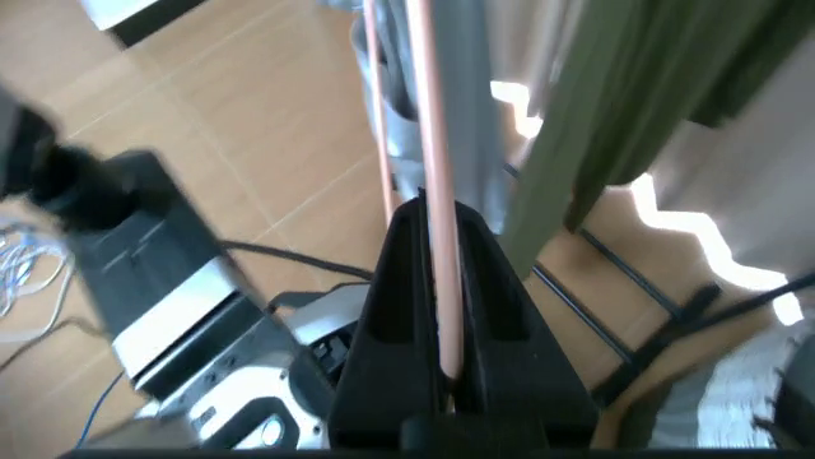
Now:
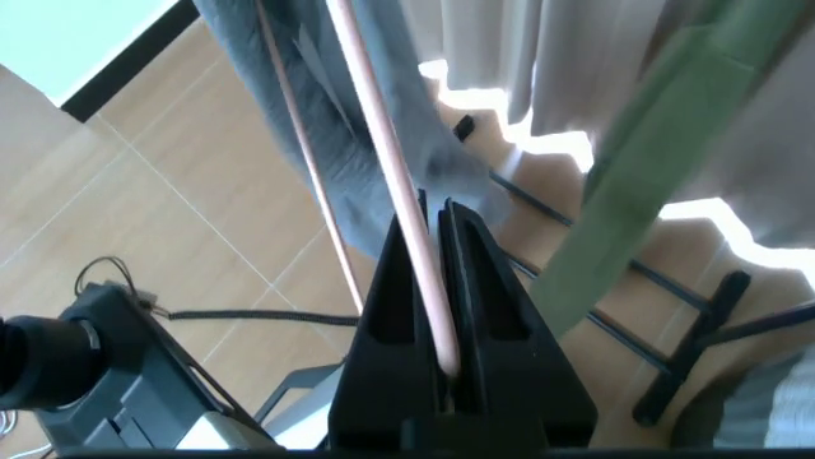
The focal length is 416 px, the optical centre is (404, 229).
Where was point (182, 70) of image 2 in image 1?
[228, 18]
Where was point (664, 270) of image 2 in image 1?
[643, 272]
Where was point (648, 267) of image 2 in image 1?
[627, 264]
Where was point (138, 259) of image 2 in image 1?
hidden
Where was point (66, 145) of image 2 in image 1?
[103, 69]
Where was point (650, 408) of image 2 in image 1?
[606, 391]
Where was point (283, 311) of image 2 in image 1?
[281, 251]
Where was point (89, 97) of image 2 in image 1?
[138, 26]
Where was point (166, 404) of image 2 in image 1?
[181, 247]
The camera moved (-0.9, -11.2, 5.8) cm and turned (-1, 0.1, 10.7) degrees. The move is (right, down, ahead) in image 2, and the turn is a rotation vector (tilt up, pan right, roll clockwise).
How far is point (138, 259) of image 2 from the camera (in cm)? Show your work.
Match in image 1: hidden, so can't triangulate
Depth ≈ 121.9 cm
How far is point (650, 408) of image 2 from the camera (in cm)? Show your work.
Match in image 1: (606, 391)
Lens distortion: small
Corrected for the turn = (606, 391) rotated by (1, -0.1, -10.7) degrees = (630, 343)
Shift in y = 343 - 408 = -65 px
Pixels from centre = 343 - 229 = 114 px
Depth = (focal length * move down - pixels from centre * move ahead) / shift = (416 * (-11.2) - 114 * 5.8) / (-65) = (-4659.2 - 661.2) / (-65) = -5320.4 / (-65) = 81.9 cm
